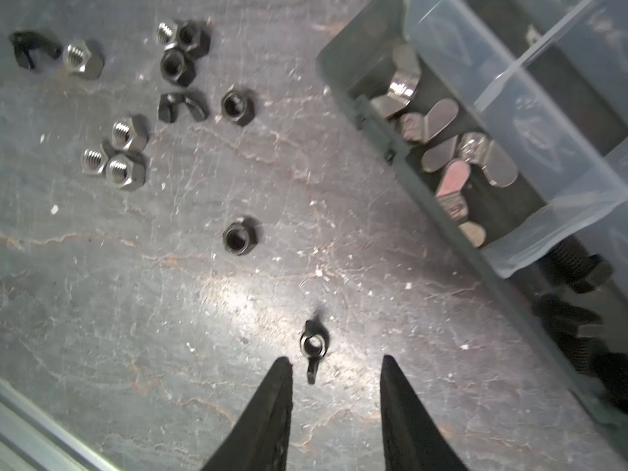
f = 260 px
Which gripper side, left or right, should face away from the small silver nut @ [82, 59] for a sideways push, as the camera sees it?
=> right
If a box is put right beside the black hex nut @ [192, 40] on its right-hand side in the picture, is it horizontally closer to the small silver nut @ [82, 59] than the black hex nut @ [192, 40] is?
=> no
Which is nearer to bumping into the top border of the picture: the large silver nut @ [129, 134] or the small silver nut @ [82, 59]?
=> the small silver nut
